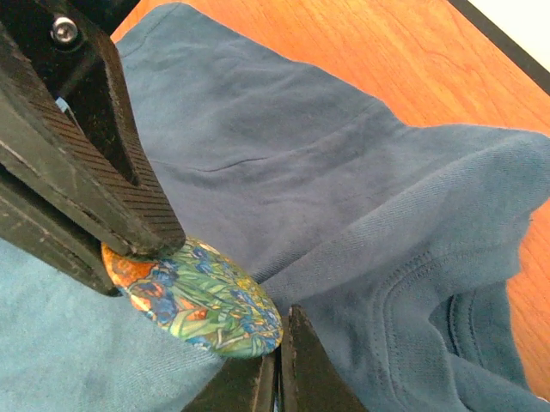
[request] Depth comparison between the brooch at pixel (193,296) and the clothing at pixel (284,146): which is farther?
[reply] It's the clothing.
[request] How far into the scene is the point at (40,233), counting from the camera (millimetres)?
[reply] 66 millimetres or so.
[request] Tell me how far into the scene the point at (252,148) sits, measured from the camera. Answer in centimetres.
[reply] The depth is 20.2 centimetres.
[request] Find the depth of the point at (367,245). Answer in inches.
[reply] Maybe 5.9 inches.
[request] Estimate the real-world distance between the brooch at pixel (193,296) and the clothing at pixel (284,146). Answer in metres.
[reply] I get 0.142 metres.
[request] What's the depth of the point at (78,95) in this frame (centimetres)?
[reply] It's roughly 9.6 centimetres from the lens.
